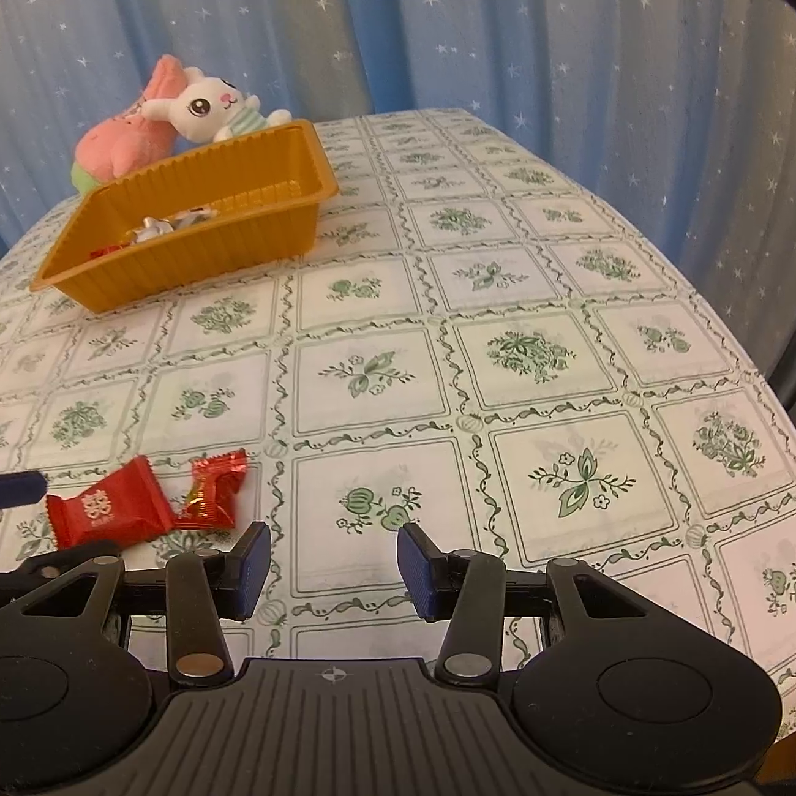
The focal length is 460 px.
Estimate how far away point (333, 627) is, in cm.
17.7
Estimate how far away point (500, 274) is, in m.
0.304
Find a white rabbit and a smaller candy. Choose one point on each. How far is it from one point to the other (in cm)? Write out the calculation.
White rabbit: pixel (206, 108), depth ~ 47.1 cm
Smaller candy: pixel (212, 490), depth ~ 20.7 cm
Gap in the image plane ~ 45.1 cm
Depth gap = 47.1 - 20.7 = 26.4 cm
Total distance = sqrt(gap in the image plane**2 + depth gap**2) = sqrt(45.1**2 + 26.4**2) = 52.3 cm
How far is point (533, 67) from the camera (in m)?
0.582
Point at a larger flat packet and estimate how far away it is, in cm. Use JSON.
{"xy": [108, 512], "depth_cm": 20.5}
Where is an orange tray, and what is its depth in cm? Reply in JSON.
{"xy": [212, 245], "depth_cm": 33.1}
